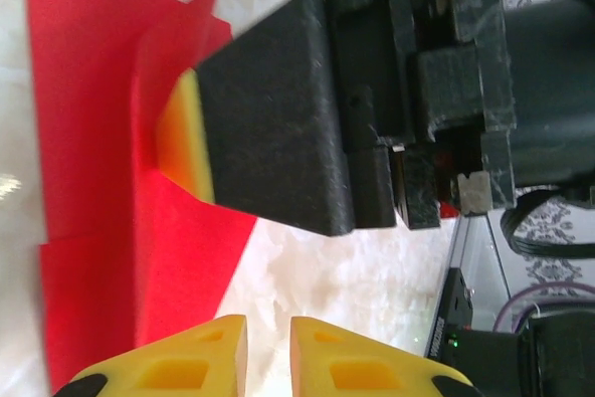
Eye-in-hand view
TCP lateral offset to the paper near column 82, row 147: Left by 0.062 m
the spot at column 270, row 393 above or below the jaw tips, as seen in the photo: Below
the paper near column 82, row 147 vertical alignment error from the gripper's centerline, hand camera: Up by 0.028 m
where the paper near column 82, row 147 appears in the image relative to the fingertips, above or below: Above
